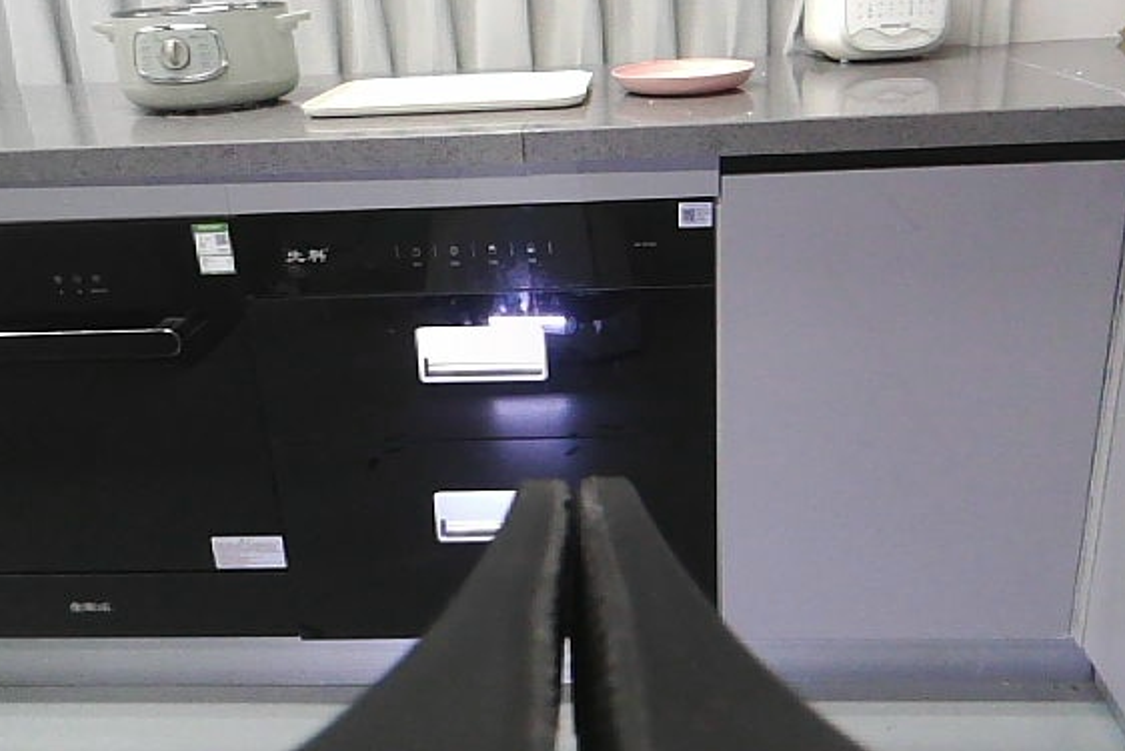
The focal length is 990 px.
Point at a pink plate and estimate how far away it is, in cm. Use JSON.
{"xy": [721, 71], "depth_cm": 141.2}
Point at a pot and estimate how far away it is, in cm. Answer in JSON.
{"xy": [197, 55], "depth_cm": 132.8}
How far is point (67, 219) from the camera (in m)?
1.22
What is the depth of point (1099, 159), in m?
1.12
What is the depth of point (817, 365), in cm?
122.7
